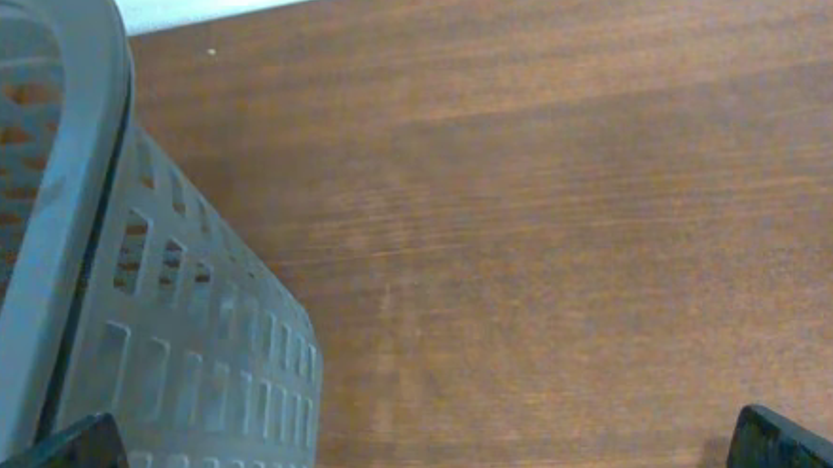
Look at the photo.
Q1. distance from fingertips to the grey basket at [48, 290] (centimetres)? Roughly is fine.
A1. 10 centimeters.

